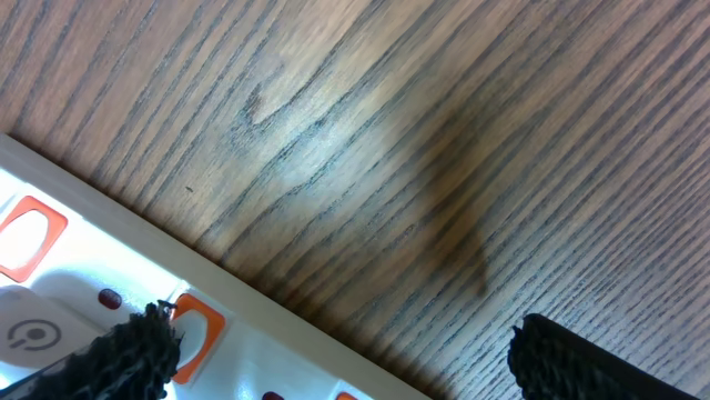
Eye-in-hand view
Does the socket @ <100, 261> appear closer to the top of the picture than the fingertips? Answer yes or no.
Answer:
Yes
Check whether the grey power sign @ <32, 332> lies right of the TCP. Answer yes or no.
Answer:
No
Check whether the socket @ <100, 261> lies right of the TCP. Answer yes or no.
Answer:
No
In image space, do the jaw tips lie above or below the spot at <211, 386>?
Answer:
Above
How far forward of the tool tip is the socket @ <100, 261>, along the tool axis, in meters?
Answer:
0.013 m
